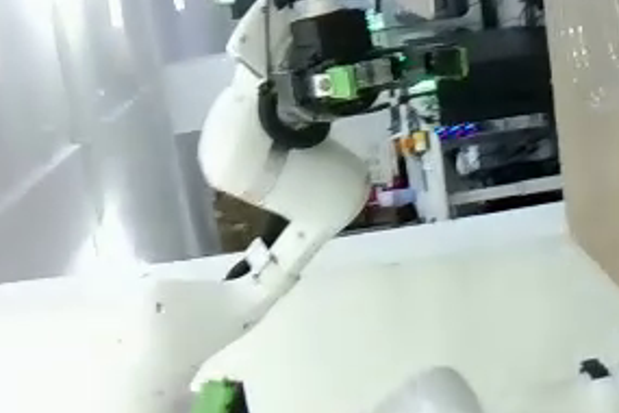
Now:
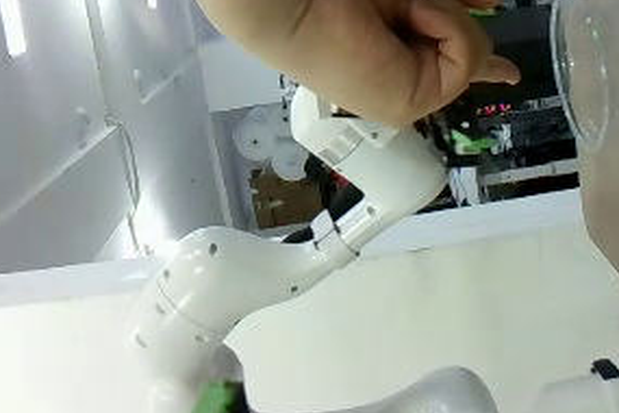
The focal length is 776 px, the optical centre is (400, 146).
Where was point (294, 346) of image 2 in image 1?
[265, 362]
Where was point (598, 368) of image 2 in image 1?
[586, 368]
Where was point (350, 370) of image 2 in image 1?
[322, 386]
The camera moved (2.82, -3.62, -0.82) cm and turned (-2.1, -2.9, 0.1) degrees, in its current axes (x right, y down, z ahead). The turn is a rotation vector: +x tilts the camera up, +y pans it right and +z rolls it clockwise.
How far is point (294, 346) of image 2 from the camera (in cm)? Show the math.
Same point in image 1: (265, 362)
Lens distortion: too large to triangulate
Depth ≈ 192.8 cm
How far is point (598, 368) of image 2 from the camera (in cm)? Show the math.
Same point in image 1: (586, 368)
Lens distortion: too large to triangulate
Depth ≈ 91.3 cm
